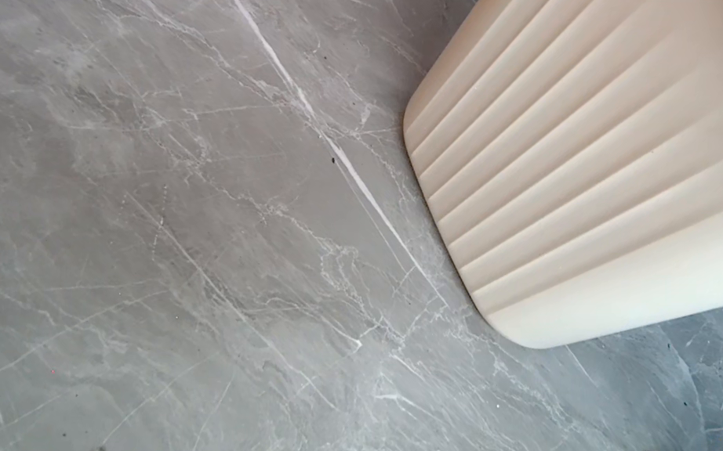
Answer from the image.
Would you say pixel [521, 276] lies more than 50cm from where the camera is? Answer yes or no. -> no
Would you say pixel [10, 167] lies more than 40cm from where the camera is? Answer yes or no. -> no
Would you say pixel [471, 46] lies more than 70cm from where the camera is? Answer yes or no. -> no
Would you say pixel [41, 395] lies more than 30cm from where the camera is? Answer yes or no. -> no
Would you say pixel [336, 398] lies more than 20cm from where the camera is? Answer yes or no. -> yes
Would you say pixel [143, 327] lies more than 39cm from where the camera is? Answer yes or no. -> no
